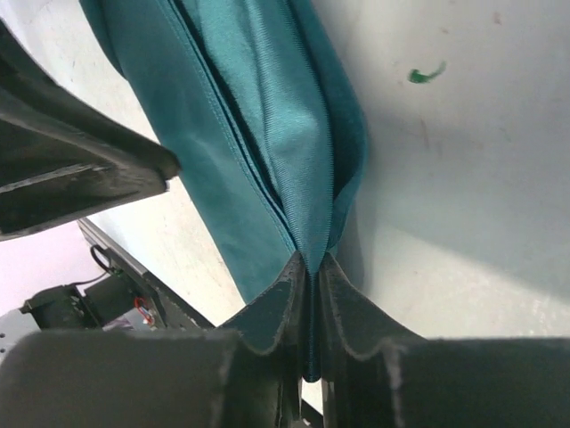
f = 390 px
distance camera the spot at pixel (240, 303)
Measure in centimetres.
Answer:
approximately 31.9 centimetres
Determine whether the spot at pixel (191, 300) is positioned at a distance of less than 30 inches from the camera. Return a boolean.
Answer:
true
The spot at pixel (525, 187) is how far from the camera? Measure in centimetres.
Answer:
approximately 10.2 centimetres
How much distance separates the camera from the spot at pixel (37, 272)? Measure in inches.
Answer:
approximately 32.5 inches
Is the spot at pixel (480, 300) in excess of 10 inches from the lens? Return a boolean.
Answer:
false
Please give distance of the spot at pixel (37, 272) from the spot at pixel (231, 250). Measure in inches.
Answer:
approximately 29.6 inches
